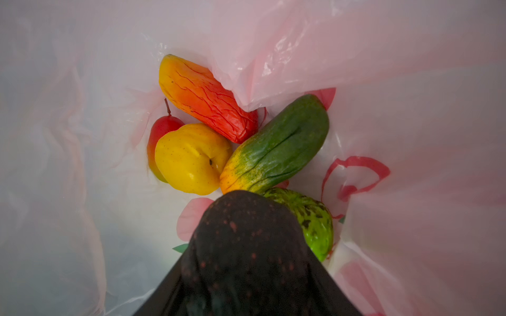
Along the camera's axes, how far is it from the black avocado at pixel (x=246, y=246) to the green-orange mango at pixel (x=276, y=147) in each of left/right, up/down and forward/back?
right 0.9 inches, up 1.4 inches and forward 2.7 inches
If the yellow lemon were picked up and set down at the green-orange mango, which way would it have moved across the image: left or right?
right
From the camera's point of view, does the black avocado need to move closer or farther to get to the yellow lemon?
farther
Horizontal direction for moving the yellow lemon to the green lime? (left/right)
right
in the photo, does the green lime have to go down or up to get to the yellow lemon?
up
